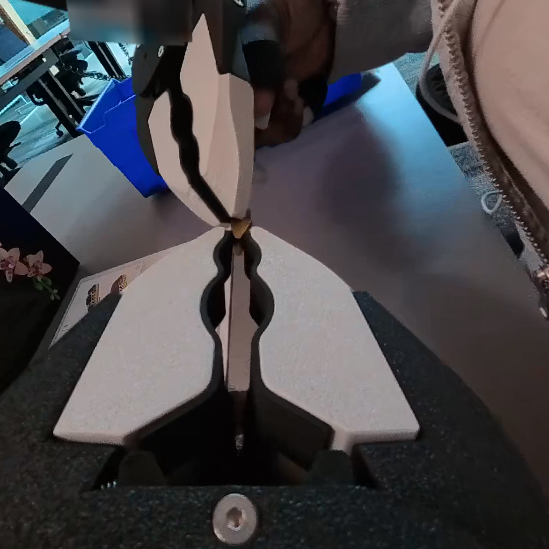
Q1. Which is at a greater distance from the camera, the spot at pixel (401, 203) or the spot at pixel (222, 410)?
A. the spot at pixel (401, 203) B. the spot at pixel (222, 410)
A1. A.

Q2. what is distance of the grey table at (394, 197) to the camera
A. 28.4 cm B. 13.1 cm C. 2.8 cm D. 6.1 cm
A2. A.

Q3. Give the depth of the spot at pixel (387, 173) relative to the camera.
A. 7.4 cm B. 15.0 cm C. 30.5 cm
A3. C.

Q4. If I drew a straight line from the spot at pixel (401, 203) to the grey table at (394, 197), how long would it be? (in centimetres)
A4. 0.9 cm

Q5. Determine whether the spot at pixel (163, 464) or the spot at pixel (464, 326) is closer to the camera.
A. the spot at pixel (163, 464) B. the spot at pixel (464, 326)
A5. A.

